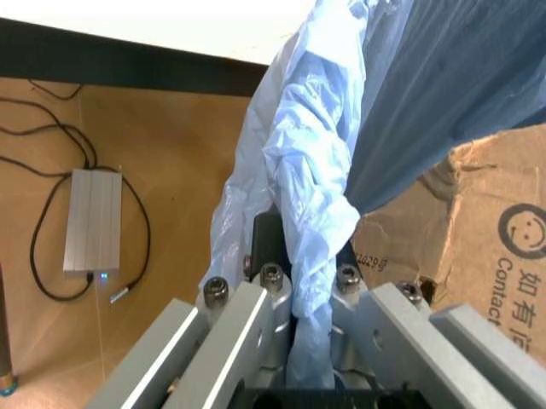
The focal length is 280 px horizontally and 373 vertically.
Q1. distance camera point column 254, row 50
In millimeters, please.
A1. 220

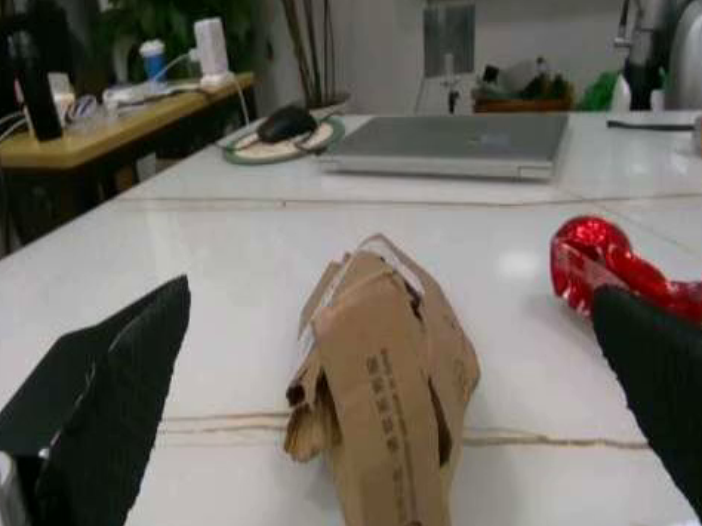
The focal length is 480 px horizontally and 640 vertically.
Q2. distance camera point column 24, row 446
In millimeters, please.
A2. 68

